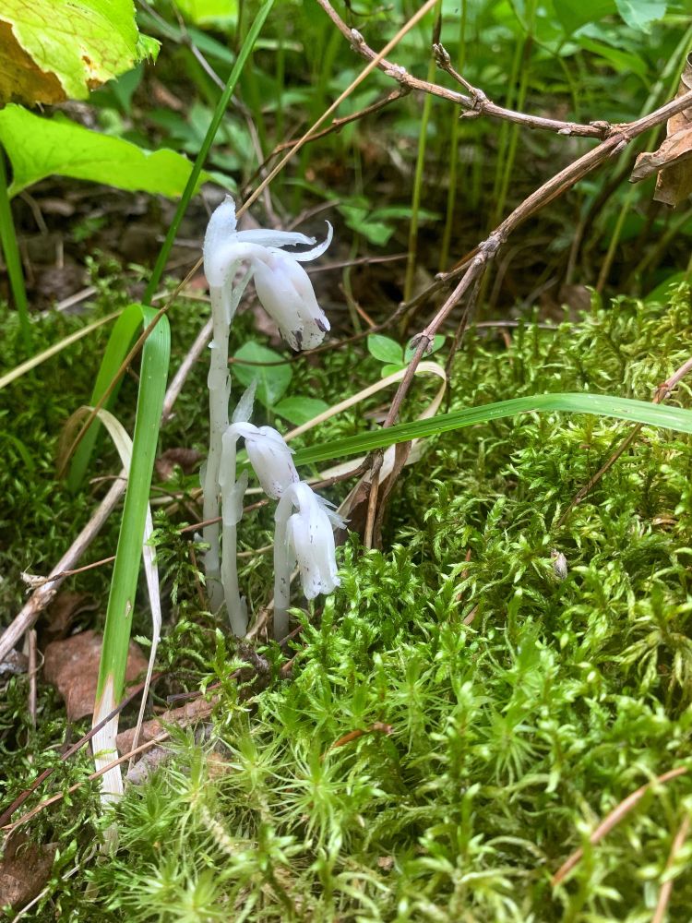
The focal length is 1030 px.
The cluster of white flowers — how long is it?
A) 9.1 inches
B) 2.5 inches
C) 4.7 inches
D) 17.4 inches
C) 4.7 inches

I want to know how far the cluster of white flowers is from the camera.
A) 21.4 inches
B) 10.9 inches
B) 10.9 inches

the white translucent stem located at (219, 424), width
0.2 inches

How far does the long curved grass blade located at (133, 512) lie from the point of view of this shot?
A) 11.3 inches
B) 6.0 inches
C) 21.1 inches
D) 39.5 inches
A) 11.3 inches

